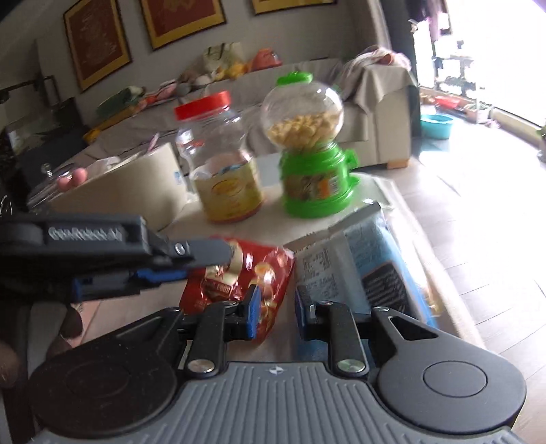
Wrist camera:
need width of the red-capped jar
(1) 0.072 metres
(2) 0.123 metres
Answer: 1
